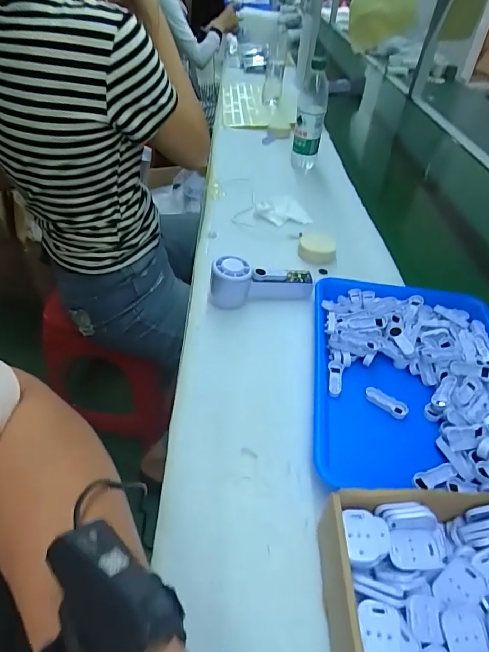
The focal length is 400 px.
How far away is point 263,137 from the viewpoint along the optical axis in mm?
1127

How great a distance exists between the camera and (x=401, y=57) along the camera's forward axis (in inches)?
83.66

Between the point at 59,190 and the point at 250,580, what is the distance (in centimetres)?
63.9

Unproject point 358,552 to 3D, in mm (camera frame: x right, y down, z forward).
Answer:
(89, 177, 314)

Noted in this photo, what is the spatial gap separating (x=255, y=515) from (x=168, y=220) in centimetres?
88.8

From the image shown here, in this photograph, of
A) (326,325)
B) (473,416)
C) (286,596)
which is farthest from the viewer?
(326,325)

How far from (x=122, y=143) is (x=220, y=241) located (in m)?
0.231

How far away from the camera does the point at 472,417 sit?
443 millimetres

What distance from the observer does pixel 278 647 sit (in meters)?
0.306

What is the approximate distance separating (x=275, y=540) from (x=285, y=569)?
0.97 inches

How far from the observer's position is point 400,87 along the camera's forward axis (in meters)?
2.099

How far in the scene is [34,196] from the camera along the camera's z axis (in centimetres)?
69.8

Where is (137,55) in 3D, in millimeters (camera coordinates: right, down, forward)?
(-156, -393, 584)

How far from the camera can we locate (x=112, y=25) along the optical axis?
1.792 ft

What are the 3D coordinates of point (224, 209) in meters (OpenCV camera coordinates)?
(-0.042, -0.239, 0.822)

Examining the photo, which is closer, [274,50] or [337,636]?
[337,636]

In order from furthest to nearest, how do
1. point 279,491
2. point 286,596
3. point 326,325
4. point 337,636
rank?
point 326,325
point 279,491
point 286,596
point 337,636

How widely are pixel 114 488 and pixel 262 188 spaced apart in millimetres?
1024

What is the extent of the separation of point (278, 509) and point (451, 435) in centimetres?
20.0

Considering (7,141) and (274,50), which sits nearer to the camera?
(7,141)

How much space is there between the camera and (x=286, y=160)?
1.135m

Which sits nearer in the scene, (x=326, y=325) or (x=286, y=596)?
(x=286, y=596)

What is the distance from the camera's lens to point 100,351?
3.432 feet
